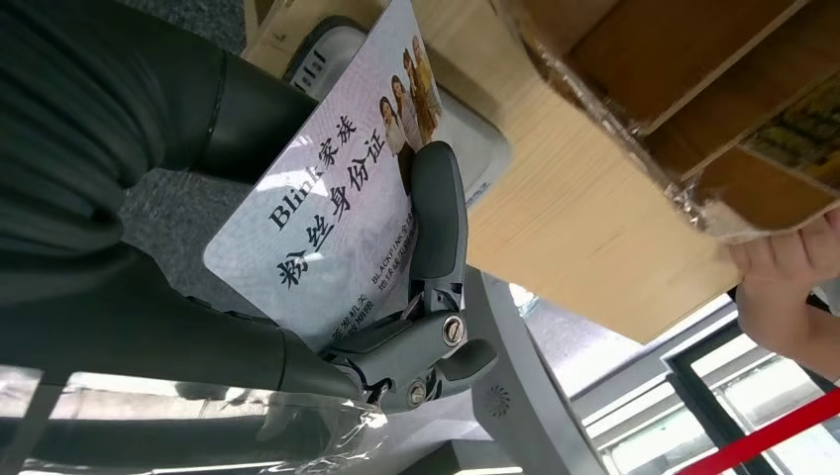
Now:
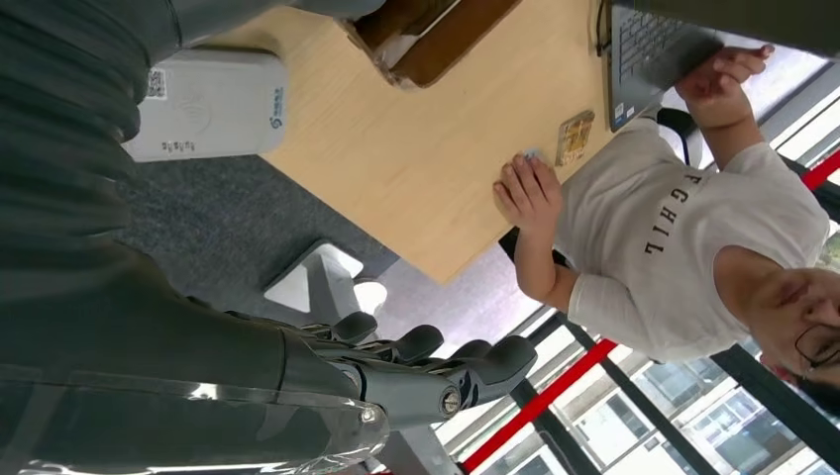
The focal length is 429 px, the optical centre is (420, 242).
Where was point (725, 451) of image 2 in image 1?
out of view
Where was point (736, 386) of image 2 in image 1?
out of view
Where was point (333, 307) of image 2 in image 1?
[489, 313]
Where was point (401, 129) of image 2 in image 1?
[625, 190]
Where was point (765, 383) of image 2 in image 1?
out of view
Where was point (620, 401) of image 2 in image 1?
out of view
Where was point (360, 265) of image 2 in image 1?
hidden
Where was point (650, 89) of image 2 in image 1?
out of view
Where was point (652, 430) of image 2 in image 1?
out of view
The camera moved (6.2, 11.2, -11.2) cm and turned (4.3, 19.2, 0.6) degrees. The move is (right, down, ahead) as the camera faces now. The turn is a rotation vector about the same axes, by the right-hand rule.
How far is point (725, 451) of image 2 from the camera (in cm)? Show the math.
Match in image 1: out of view, so can't triangulate
Estimated depth ≈ 289.1 cm
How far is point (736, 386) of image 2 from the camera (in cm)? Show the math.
Match in image 1: out of view, so can't triangulate
Estimated depth ≈ 301.4 cm
